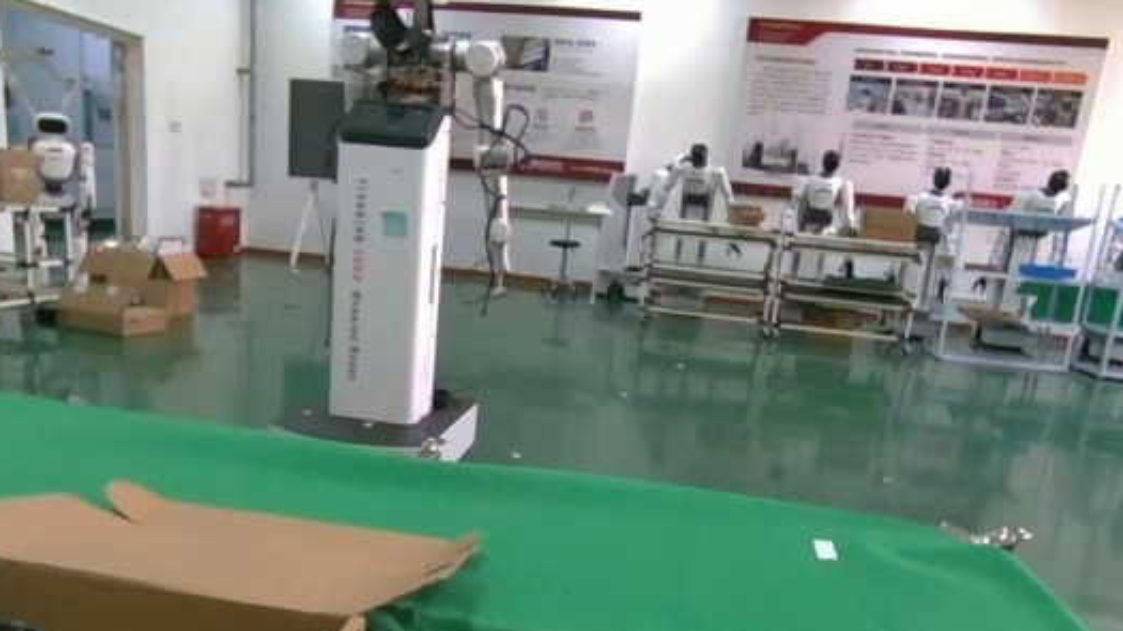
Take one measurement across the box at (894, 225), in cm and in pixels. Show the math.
Actual size ≈ 34.8 cm
Opposite edges: (861, 221), (914, 228)
Size in the image = sqrt((914 - 861)^2 + (228 - 221)^2) = 53 px
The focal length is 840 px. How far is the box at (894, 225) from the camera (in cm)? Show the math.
Distance = focal length * actual size / size in the image = 840 * 34.8 / 53 = 551.5 cm
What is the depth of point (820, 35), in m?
6.04
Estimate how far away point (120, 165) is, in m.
6.11
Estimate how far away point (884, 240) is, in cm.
566.2
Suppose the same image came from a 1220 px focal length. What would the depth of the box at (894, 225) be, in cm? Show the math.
Distance = focal length * actual size / size in the image = 1220 * 34.8 / 53 = 801.1 cm
